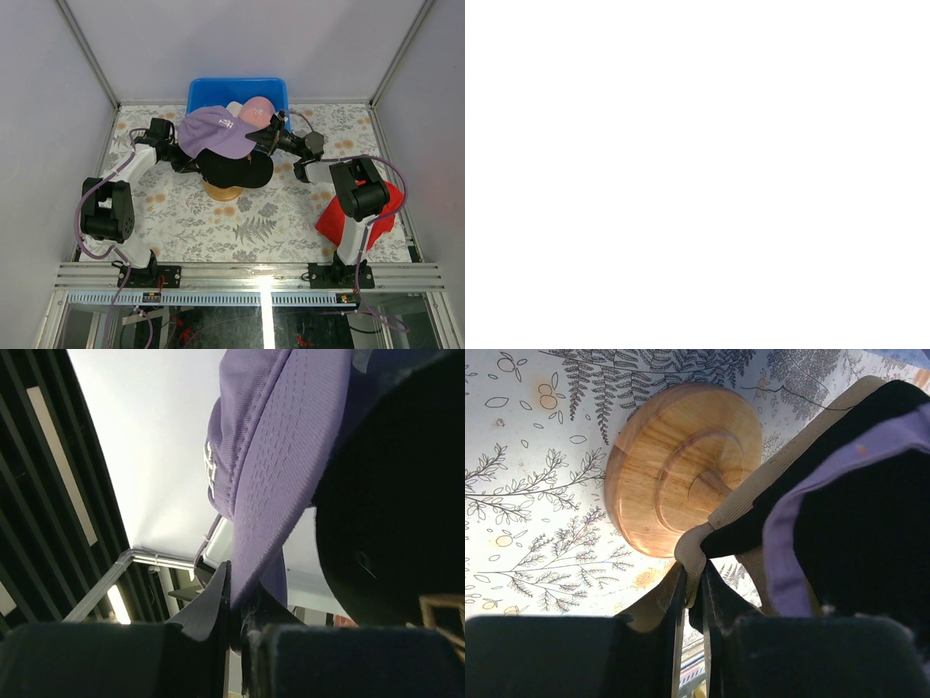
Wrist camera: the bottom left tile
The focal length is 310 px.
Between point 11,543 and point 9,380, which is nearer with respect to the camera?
point 9,380

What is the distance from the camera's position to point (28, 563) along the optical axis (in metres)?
2.03

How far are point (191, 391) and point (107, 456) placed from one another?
0.37 metres

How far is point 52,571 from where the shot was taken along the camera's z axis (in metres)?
2.21

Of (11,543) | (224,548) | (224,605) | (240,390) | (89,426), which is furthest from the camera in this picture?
(89,426)

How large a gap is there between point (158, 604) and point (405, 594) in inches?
149.21

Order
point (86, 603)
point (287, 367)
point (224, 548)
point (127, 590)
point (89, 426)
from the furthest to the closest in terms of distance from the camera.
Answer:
point (127, 590), point (89, 426), point (86, 603), point (224, 548), point (287, 367)

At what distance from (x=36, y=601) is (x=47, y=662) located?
2.63 metres

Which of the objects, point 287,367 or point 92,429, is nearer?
point 287,367

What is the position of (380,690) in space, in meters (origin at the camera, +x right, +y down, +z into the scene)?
(0.014, 0.016, 0.030)

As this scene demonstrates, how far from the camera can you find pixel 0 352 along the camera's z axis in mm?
1597

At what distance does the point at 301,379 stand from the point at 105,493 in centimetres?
270.7

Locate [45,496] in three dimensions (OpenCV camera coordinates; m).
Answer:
(-1.186, -0.174, 1.978)

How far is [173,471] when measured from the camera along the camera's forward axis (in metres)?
0.91

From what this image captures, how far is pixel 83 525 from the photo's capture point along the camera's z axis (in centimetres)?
244.1

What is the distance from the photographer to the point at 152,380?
2.519 feet

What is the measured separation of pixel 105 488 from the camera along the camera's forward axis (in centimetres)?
257.0

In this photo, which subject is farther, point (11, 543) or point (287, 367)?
point (11, 543)

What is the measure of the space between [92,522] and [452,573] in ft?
8.74

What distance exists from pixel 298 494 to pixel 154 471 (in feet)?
2.92

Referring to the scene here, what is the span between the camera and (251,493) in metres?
0.12

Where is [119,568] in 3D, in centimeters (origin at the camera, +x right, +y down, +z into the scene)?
(-39.2, 15.6, 108.2)

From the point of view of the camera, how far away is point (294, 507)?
87 millimetres
